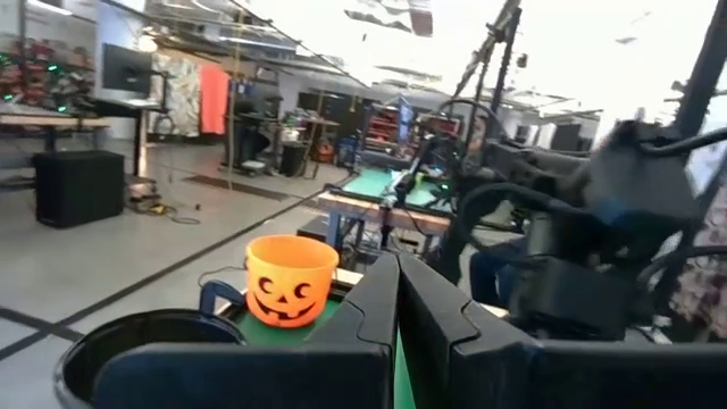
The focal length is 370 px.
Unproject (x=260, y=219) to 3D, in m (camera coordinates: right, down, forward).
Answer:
(-1.143, 0.132, 4.000)

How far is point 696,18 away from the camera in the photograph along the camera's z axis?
169.98 inches

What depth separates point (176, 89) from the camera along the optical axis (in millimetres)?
4853

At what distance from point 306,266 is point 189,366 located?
30.00 inches

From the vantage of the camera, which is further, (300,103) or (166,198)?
(300,103)

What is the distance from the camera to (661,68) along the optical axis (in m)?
4.571

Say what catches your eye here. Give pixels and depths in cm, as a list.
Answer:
- round black plastic bucket (102, 348): 40.1 cm

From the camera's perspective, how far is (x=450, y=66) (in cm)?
515.0

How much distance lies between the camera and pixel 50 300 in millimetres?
2016

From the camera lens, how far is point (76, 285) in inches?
86.94

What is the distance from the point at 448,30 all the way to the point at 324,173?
274.1 centimetres

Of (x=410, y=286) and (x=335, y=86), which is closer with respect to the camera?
(x=410, y=286)

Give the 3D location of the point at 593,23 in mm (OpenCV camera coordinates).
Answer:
(2910, -2357, 4651)

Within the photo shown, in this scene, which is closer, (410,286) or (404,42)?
(410,286)

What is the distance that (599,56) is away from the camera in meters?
4.754

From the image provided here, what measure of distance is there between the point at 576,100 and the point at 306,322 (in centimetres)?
553.0

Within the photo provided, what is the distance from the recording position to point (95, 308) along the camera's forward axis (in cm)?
202.9

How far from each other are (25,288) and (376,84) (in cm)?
454.9
